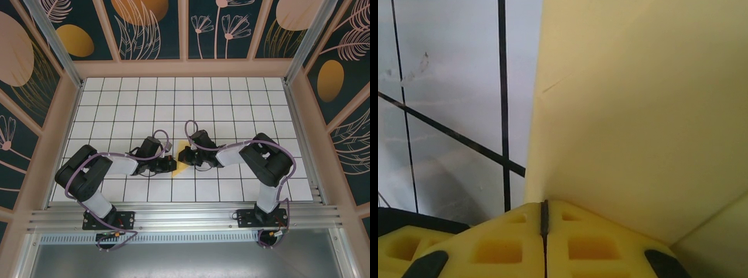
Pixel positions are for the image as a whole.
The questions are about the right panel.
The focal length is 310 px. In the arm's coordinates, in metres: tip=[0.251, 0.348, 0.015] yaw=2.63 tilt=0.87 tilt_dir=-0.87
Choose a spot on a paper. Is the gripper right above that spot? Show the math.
Paper: pixel (663, 72)
Going straight down, the gripper lands at: (555, 213)
Offset right in the picture ≈ 0.033 m
Offset up in the picture ≈ 0.046 m
Picture right, in the arm's axes = (cos(yaw), sin(yaw)) = (cos(2.63), sin(2.63)) = (-0.872, 0.490)
Picture up, in the arm's axes = (-sin(yaw), cos(yaw)) = (-0.490, -0.872)
Move = offset right * picture right + offset up * picture up = 0.033 * (-0.872, 0.490) + 0.046 * (-0.490, -0.872) = (-0.051, -0.024) m
New position = tip + move = (0.251, 0.348) + (-0.051, -0.024) = (0.200, 0.324) m
Length of the move = sqrt((-0.051)^2 + (-0.024)^2) = 0.056 m
Lined up (within 0.02 m)? 0.056 >= 0.02, so no
